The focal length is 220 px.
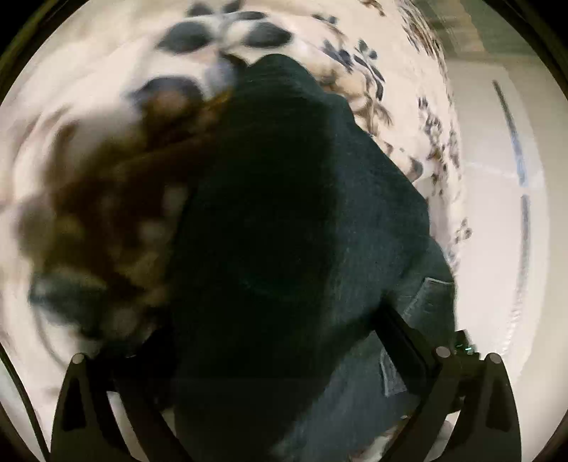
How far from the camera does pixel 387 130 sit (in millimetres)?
181

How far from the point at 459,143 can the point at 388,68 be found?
2.134 ft

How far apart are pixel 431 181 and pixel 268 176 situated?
32.4 cm

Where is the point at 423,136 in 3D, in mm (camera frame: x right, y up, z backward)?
(211, 160, -260)

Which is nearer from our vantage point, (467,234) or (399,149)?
(399,149)

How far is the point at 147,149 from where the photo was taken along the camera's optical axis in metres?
0.069

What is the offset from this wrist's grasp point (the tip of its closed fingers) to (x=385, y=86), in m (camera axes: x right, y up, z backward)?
(0.110, 0.207, -0.050)

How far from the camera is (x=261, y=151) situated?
77 millimetres

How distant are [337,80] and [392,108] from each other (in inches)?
4.05

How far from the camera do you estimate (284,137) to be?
3.00 inches

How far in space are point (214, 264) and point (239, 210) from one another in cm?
2.2

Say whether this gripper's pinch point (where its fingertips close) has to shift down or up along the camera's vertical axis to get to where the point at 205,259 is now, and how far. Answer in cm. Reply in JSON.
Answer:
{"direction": "up", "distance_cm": 2.7}

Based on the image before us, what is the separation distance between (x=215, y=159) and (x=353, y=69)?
0.161m

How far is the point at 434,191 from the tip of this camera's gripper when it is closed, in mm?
317

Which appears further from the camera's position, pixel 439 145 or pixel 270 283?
pixel 439 145

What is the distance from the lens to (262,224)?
7.8 centimetres

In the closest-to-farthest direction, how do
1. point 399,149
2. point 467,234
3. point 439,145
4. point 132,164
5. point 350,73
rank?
point 132,164, point 350,73, point 399,149, point 439,145, point 467,234

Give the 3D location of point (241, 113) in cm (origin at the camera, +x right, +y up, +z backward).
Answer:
(-1.9, 5.3, -7.8)

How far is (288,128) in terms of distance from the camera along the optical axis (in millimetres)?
76

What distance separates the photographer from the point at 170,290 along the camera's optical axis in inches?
3.12

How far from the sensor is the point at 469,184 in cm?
66.0

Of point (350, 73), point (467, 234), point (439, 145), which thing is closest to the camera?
point (350, 73)

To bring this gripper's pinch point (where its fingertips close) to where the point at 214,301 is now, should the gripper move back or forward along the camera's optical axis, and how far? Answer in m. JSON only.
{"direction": "back", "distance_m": 0.055}

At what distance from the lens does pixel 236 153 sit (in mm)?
78

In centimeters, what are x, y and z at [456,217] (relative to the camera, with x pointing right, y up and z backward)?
(46.3, 6.2, -46.0)

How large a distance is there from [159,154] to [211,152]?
22mm
